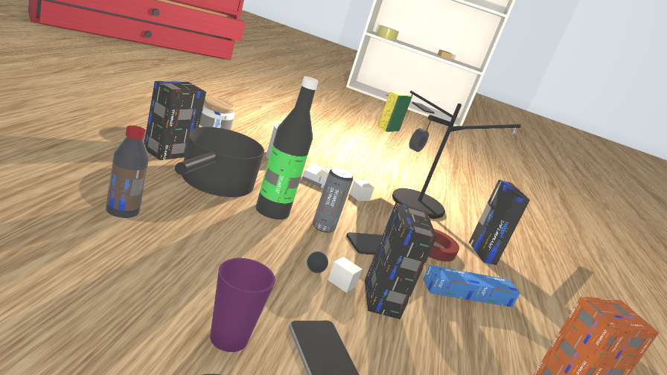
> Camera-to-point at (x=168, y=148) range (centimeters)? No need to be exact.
115
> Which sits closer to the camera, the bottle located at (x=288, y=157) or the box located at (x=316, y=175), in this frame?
bottle
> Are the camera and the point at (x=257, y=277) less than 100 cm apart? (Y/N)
Y
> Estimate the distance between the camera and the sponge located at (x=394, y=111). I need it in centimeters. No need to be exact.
133
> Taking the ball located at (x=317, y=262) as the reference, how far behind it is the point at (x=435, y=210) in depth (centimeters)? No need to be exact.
46
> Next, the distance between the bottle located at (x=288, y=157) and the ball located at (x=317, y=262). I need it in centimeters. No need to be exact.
23
